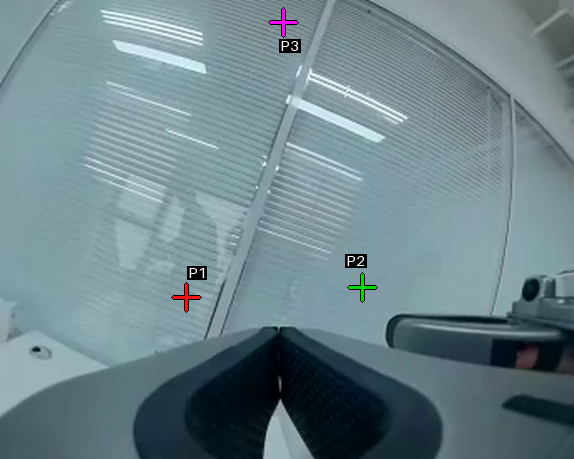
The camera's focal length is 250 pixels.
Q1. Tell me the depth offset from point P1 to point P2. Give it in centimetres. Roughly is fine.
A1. 10

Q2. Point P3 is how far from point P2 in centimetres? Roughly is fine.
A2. 99

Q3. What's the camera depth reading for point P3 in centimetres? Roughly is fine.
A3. 77

